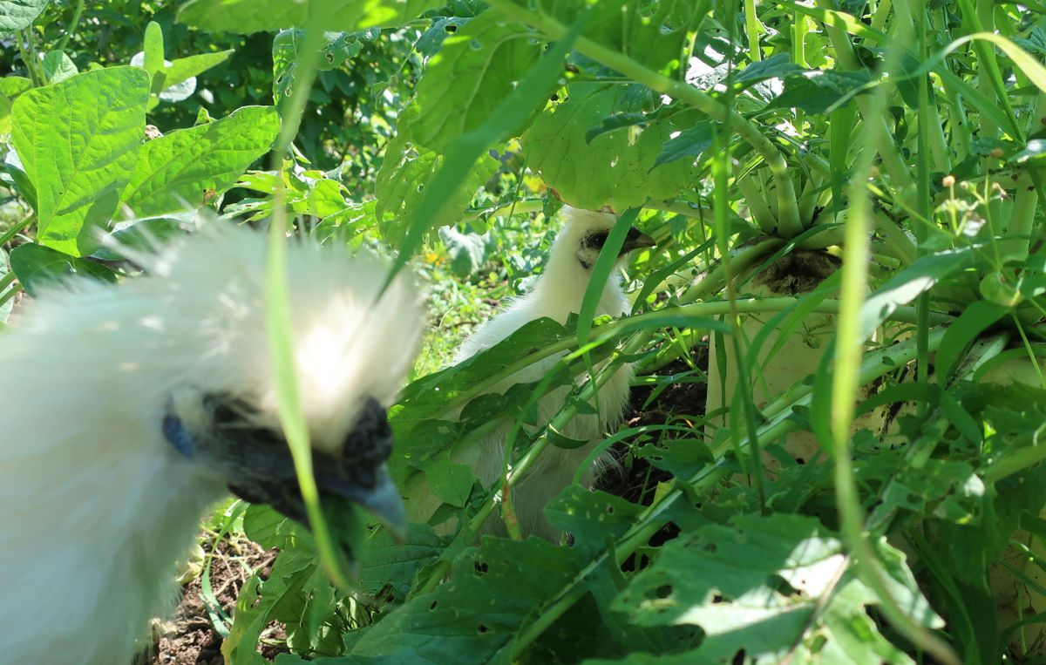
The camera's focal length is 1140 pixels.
1. Set the gripper width for the broad green leaf @ (80, 151): how wide is it?
About 75mm, judging by the image.
2. the depth at the leaf with holes @ (607, 153)?
I'd say 664mm.
3. Before I go further, how long is the broad green leaf @ (80, 151)?
109mm end to end.
